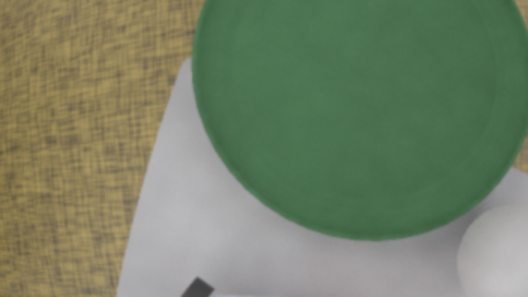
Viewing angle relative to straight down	8 deg
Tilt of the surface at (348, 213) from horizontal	28 deg
